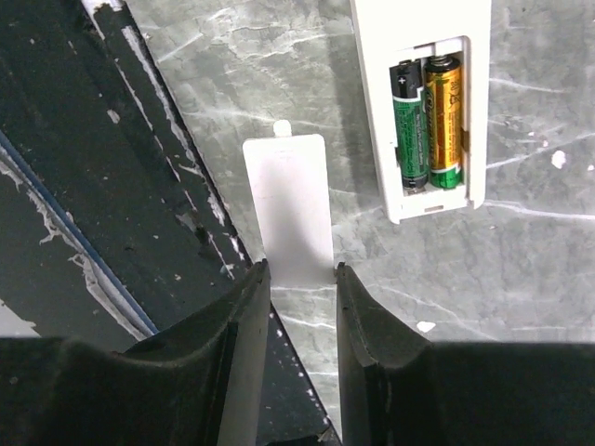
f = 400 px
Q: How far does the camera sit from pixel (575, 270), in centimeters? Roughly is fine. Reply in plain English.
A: Maybe 19 centimeters.
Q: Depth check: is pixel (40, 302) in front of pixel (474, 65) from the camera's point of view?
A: no
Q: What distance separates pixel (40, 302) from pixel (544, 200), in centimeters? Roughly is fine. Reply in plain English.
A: 23 centimeters or so.
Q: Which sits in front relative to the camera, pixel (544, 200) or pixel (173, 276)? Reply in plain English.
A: Going with pixel (544, 200).
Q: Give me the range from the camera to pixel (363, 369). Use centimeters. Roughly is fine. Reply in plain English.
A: Pixel (363, 369) sits about 5 centimeters away.
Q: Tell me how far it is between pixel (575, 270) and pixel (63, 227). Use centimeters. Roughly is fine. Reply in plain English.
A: Close to 23 centimeters.
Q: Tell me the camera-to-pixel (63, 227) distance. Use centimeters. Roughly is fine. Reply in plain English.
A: Maybe 17 centimeters.
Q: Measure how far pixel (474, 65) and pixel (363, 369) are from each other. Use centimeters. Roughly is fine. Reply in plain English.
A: It comes to 10 centimeters.
